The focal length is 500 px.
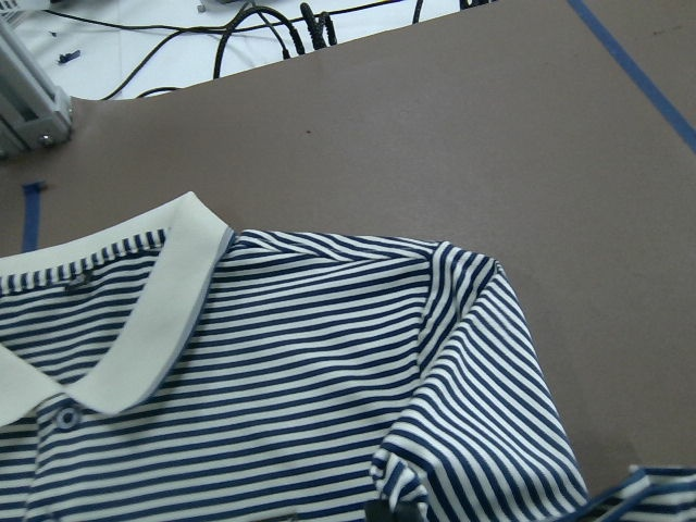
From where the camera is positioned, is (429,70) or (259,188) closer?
(259,188)

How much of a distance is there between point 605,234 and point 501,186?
6.1 cm

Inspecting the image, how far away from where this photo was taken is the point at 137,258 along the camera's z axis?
11.20 inches

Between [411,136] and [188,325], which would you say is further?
[411,136]

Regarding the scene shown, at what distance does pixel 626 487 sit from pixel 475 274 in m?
0.107

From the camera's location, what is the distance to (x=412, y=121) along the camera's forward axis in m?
0.328

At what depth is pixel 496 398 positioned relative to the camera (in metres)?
0.199

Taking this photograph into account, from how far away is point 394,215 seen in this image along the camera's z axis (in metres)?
0.291

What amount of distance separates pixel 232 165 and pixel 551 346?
218mm

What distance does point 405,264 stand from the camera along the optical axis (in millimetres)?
262

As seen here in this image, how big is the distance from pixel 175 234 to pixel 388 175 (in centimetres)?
13.0

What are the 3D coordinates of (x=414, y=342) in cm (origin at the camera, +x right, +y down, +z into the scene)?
(3.1, 4.0, 24.2)

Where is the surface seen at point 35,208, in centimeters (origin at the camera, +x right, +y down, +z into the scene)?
(-20.3, -3.3, 32.5)

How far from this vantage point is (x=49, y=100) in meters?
0.325

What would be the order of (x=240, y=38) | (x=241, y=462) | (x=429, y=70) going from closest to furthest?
(x=241, y=462) → (x=429, y=70) → (x=240, y=38)

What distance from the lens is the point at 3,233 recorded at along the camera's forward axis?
0.318 metres

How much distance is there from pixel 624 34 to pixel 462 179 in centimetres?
17.1

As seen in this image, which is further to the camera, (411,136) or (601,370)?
(411,136)

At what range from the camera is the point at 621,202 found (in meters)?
0.279

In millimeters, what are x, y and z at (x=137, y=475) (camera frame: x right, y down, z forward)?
(-97, 99, 229)

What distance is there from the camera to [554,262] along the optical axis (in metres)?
0.265

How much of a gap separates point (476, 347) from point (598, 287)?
8.8 cm

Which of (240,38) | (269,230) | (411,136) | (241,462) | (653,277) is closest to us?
(241,462)
